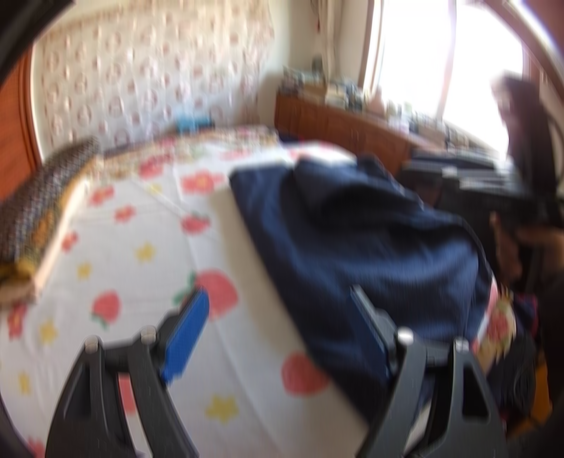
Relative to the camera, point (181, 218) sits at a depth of 242 mm.
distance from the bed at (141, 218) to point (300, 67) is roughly 2387 mm
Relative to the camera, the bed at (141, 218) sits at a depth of 234 mm.
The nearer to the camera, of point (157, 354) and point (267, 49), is point (157, 354).
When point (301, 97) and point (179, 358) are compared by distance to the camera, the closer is point (179, 358).
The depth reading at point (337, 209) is 239 mm.
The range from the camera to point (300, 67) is 1779 mm.
